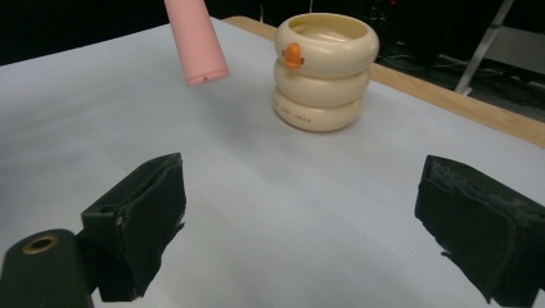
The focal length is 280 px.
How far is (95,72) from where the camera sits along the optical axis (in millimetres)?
396

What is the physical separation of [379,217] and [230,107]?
208 millimetres

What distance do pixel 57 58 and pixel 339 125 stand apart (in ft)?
1.443

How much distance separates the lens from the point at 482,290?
0.220 ft

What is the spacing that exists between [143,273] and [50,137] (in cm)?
30.5

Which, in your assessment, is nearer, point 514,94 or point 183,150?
point 183,150

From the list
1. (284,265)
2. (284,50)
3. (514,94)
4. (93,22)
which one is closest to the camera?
(284,265)

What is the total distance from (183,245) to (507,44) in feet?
5.515

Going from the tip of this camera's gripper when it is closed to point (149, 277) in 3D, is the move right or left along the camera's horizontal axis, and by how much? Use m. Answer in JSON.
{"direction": "left", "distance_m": 0.040}

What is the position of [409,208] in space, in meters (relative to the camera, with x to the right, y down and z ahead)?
(0.115, 0.046, 0.233)

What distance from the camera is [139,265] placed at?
66 millimetres

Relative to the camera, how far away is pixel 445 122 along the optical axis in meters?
0.326

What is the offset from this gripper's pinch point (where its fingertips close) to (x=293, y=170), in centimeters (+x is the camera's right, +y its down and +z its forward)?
(1.2, 0.9, 15.2)

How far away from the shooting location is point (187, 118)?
320 mm

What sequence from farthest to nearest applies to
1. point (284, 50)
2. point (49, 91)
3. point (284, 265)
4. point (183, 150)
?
point (49, 91) > point (183, 150) > point (284, 50) > point (284, 265)

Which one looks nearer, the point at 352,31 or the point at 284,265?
the point at 284,265

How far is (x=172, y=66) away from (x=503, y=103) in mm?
1778

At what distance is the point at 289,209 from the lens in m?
0.231

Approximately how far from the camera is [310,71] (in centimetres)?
25.3

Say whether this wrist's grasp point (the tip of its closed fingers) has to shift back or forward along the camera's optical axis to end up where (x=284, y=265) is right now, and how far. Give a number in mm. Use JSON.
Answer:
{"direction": "forward", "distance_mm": 84}

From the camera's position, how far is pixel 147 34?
507 millimetres

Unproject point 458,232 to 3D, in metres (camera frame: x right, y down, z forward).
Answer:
(0.050, 0.021, 0.075)

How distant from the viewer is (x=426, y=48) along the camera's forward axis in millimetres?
1558

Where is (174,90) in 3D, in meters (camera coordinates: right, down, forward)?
(-0.128, -0.083, 0.364)

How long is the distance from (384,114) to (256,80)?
0.575ft

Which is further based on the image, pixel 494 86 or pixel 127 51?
pixel 494 86

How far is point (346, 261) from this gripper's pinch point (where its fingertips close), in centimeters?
12.0
